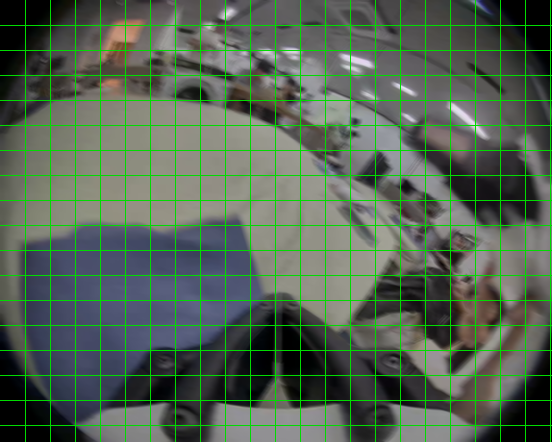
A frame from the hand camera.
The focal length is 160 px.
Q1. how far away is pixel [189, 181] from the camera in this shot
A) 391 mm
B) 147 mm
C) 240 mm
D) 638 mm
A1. C)

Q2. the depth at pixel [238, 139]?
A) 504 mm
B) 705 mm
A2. A)

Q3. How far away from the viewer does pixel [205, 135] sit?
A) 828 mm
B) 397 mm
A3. B)

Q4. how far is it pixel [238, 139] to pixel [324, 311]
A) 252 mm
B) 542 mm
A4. B)

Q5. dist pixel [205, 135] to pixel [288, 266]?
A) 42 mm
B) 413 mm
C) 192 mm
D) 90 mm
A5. B)

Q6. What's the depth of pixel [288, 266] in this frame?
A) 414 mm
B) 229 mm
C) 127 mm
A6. B)

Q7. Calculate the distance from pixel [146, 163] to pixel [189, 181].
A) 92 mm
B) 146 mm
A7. A)

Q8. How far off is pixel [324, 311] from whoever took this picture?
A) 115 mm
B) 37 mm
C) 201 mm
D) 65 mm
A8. C)

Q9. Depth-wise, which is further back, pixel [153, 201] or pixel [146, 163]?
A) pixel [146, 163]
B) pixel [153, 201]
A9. A)

